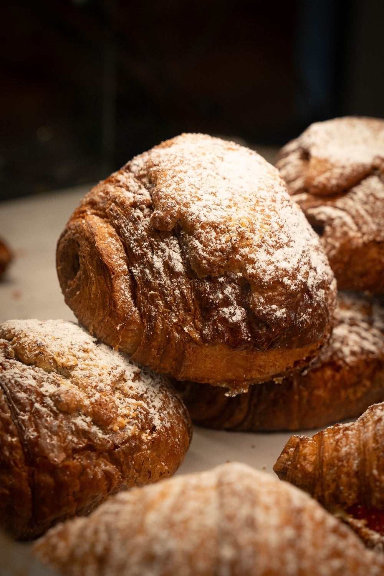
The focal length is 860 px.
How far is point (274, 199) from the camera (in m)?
0.34
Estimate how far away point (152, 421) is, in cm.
31.9
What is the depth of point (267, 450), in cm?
35.7
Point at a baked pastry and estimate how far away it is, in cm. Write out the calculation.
Position in the image: (197, 265)
Endpoints: (78, 208), (328, 330)
Size in the image = √((328 − 78)² + (330 − 208)²) = 278 px
Actual size ≈ 10.5 cm
Depth = focal length × actual size / size in the image = 860 × 10.5 / 278 = 32.5 cm
